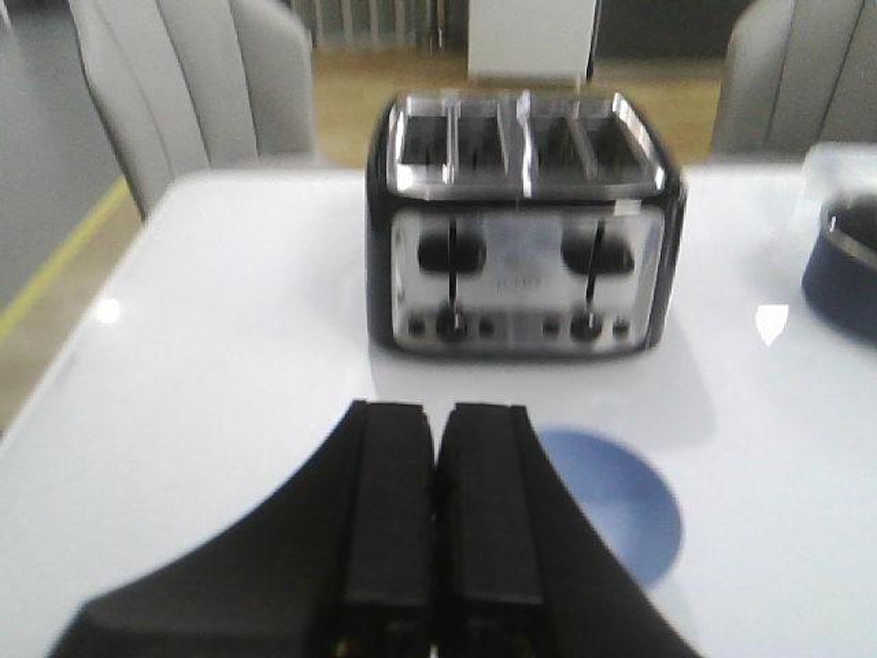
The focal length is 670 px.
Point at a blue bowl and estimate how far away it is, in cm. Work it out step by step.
Pixel: (610, 506)
Edge pixels: (572, 426), (674, 562)
Span in the image = √((674 - 572)² + (562 - 426)²) = 170 px
Actual span ≈ 10.9 cm
Depth = focal length × actual span / span in the image = 670 × 10.9 / 170 = 43.0 cm
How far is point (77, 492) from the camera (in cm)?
50.2
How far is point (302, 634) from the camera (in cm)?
6.0
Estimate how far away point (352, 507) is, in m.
0.09
